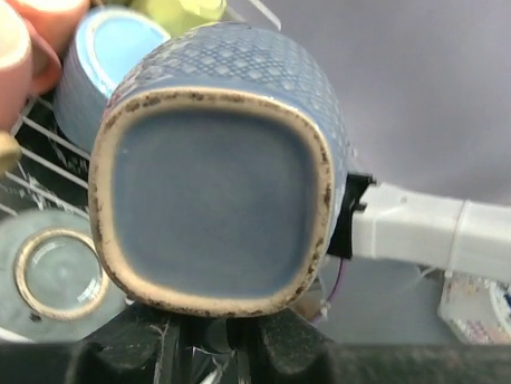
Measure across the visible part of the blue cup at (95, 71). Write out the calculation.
True size ≈ 11.0 cm
Endpoints: (59, 124), (135, 14)
Size in pixels = sqrt((135 - 59)^2 + (124 - 14)^2) = 134 px
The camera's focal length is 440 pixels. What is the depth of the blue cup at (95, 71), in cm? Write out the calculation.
Distance = focal length * true size / size in pixels = 440 * 11.0 / 134 = 36.1 cm
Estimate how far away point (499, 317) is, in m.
0.64
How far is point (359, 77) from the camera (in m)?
0.64
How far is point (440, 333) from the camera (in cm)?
69.7
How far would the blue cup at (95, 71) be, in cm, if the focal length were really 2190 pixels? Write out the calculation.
Distance = focal length * true size / size in pixels = 2190 * 11.0 / 134 = 179.8 cm
